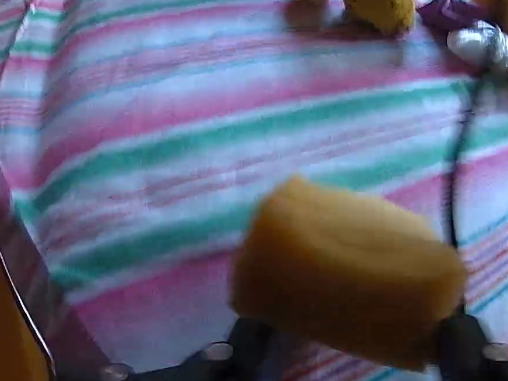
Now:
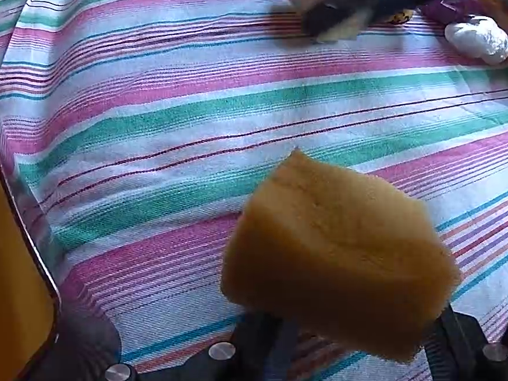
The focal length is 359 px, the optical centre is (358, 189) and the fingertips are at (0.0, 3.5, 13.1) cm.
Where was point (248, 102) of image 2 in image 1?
[242, 130]
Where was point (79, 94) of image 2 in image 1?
[71, 126]
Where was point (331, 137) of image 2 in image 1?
[330, 164]
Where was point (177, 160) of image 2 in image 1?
[170, 195]
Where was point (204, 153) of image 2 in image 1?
[197, 188]
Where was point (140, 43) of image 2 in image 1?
[131, 69]
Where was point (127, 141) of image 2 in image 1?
[120, 176]
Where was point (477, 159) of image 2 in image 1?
[483, 176]
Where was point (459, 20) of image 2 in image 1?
[462, 26]
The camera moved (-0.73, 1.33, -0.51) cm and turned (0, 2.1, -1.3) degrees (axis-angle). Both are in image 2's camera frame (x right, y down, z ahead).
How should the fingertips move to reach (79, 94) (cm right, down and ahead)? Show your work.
Match in image 1: (71, 126)
Lens distortion: too large to triangulate
Estimated depth: about 13.8 cm
Right of the camera: about -14.3 cm
Down from the camera: about -4.9 cm
Offset = (right, down, depth) - fingertips = (-14.3, -4.9, 13.8) - (0.0, 3.5, 13.1) = (-14.3, -8.4, 0.7) cm
Between the fingers? no
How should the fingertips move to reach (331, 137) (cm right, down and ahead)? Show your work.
Match in image 1: (330, 164)
Lens distortion: small
With the camera's turn undone = (330, 164) rotated by (0, -2.1, 1.3) degrees = (317, 163)
Disparity in y = 163 - 137 = 26 px
Pixels from centre = 163 - 189 = -26 px
Depth = (focal length * move down - pixels from centre * move ahead) / disparity = (359 * 1.33 - (-26) * (-0.51)) / 26 = (477.47 - 13.26) / 26 = 464.21 / 26 = 17.9 cm
Right of the camera = (x - centre x) * depth / focal length = (331 - 358) * 17.9 / 359 = -1.3 cm
Down from the camera = (y - centre y) * depth / focal length = (137 - 189) * 17.9 / 359 = -2.6 cm
Offset = (right, down, depth) - fingertips = (-1.3, -2.6, 17.9) - (0.0, 3.5, 13.1) = (-1.3, -6.1, 4.8) cm
Between the fingers? no
